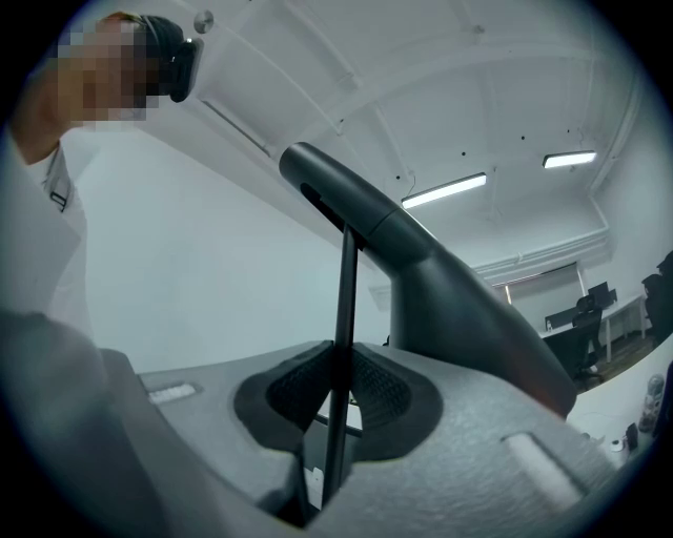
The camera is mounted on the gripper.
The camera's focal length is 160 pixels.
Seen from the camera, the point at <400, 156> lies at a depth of 1.9 m.
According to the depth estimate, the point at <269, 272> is 1.5 m from the camera.
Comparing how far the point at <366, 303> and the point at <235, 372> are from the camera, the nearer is the point at <235, 372>.
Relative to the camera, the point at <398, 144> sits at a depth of 1.8 m.
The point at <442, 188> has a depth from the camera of 1.7 m.
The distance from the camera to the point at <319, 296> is 2.0 m.
